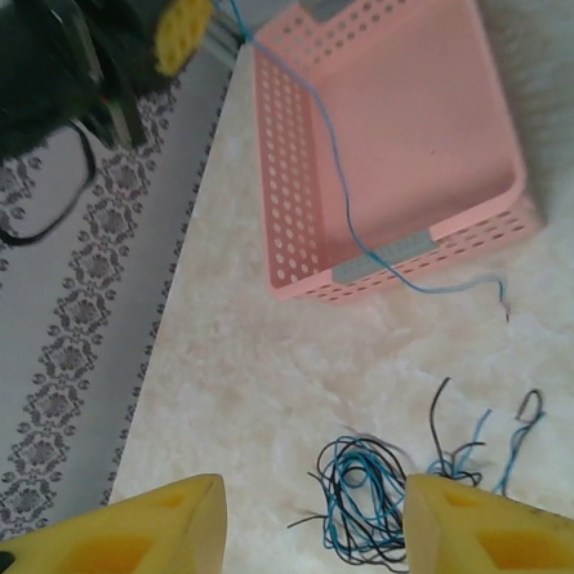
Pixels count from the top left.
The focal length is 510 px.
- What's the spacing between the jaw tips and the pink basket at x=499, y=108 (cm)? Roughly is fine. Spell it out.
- thirty centimetres
